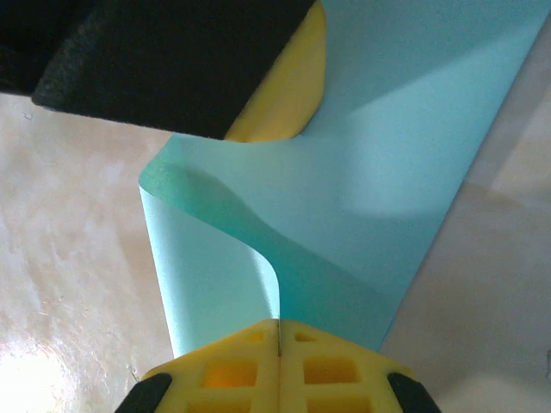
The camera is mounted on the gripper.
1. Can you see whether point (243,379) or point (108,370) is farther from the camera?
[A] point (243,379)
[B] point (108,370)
B
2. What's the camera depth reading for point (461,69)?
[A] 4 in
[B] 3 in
A
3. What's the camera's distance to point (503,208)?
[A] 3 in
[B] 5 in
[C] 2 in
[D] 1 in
A
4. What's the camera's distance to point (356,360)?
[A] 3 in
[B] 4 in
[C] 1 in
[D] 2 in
A
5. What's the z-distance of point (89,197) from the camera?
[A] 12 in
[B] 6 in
B
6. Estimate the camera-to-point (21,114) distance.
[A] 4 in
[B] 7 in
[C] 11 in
B
